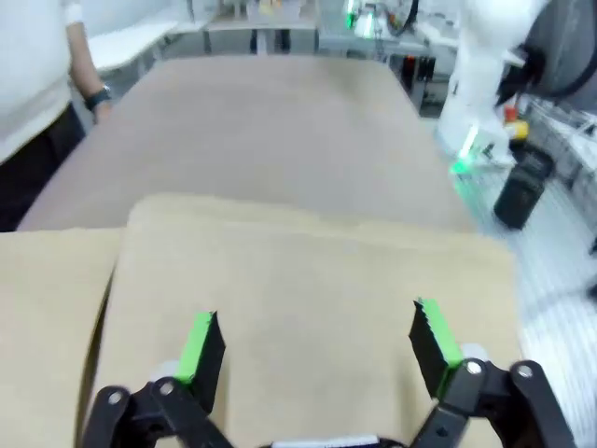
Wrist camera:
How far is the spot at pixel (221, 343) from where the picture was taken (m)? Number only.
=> 0.128
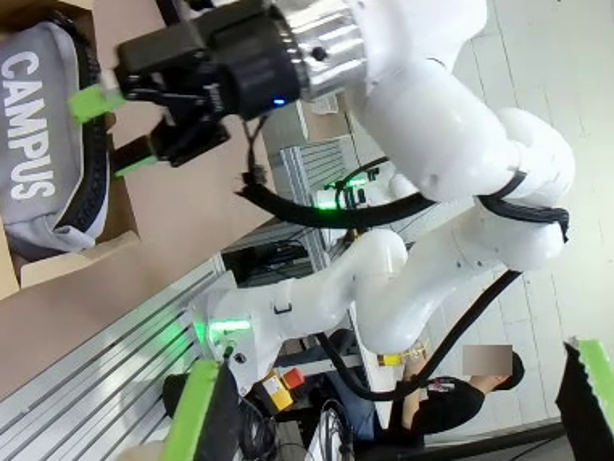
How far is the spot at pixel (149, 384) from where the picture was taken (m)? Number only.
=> 0.875
